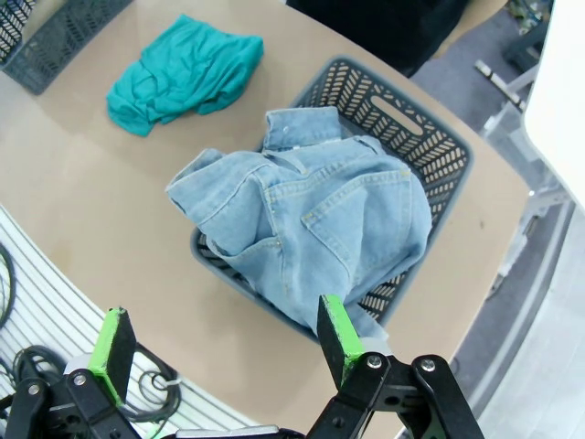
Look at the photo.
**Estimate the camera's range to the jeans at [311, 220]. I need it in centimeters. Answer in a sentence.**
Measured from the camera, the jeans at [311, 220] is 30.4 cm away.

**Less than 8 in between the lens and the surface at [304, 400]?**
No

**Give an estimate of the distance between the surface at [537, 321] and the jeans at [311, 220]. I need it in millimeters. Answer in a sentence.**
The surface at [537, 321] and the jeans at [311, 220] are 1659 mm apart.

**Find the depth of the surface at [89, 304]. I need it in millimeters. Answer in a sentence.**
The estimated depth of the surface at [89, 304] from the camera is 554 mm.

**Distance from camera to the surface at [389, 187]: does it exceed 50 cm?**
No

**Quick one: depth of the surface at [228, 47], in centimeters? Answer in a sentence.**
Measured from the camera, the surface at [228, 47] is 45.4 cm away.

